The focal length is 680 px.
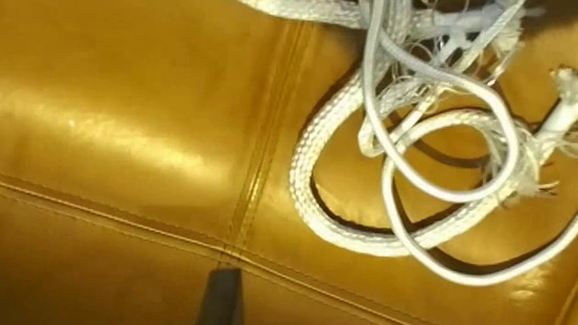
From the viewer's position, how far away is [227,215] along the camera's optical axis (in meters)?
0.425

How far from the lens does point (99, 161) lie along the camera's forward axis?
41.7 centimetres

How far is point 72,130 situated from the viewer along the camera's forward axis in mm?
413

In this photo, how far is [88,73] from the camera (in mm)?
400

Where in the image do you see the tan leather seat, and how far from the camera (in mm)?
(24, 257), 397 mm

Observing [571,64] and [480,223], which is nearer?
[571,64]

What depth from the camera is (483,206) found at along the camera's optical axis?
0.386 metres

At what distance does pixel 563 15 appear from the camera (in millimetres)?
340

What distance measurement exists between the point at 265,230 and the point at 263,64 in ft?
0.349

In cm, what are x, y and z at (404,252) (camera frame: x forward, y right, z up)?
(40.7, 7.0, -5.5)

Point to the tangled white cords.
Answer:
(400,0)

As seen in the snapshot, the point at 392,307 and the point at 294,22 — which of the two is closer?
the point at 294,22

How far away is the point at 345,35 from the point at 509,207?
13.6cm

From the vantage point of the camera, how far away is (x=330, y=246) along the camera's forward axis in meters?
0.422

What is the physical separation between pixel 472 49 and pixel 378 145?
72 mm

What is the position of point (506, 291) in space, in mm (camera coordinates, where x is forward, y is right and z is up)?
(410, 135, -80)

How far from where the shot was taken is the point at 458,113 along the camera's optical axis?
1.203 feet

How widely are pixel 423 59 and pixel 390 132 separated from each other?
4.5 centimetres
